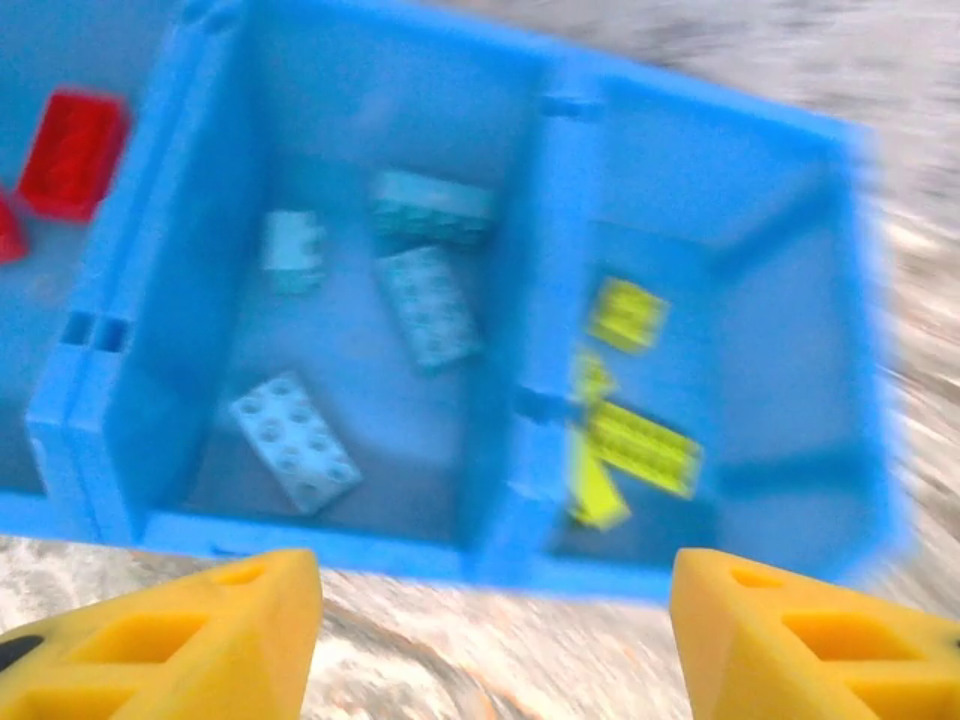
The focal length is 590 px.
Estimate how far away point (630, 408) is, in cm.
34.1
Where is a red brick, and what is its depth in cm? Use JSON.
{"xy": [66, 147], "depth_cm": 28.9}
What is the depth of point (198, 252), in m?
0.234
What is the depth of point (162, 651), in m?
0.072
